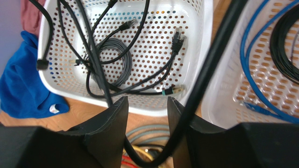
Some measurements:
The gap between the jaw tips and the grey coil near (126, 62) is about 20 centimetres.
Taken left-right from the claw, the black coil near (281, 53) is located 21 centimetres right.
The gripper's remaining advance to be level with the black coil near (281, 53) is 10 centimetres.
